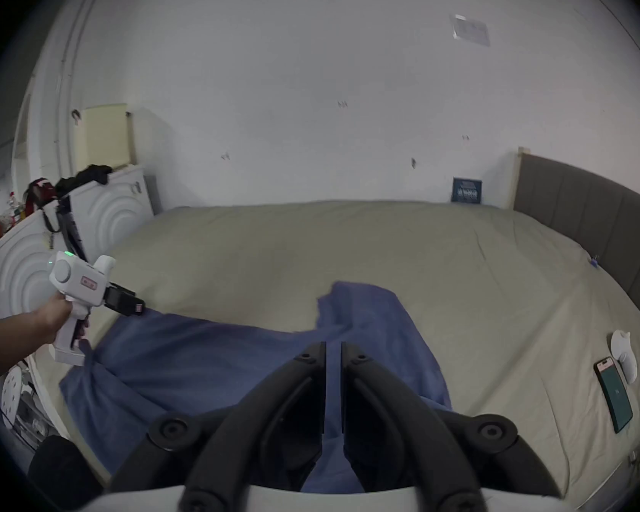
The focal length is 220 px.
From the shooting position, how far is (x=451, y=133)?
2.648ft

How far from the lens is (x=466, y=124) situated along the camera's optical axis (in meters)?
0.765

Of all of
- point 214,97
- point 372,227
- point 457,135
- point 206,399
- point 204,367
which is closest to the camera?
point 206,399

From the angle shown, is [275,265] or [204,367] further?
[275,265]

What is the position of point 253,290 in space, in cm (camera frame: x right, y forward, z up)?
(-13.8, 43.2, -7.2)

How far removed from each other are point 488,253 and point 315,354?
59.6 cm

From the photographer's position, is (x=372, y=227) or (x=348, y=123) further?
(x=348, y=123)

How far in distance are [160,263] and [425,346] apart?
2.352 ft

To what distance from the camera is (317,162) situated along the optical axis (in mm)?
993

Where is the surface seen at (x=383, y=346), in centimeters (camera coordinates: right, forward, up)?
(8.5, 27.3, -12.6)

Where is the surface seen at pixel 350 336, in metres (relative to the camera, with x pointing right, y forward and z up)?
(0.043, 0.296, -0.116)

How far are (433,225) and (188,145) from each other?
1.341 m

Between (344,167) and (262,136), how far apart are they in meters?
0.446

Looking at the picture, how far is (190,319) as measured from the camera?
356 millimetres

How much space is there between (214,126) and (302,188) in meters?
0.617

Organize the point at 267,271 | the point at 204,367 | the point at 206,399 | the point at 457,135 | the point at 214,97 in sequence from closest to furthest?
the point at 206,399, the point at 204,367, the point at 267,271, the point at 457,135, the point at 214,97

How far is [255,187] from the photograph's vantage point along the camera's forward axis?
110.3cm

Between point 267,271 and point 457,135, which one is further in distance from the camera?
point 457,135

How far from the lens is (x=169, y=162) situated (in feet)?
3.597

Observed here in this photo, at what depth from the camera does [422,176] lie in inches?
37.03

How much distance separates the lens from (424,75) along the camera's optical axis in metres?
0.694

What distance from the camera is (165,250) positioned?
2.089 feet

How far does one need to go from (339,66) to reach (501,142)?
90.3 centimetres
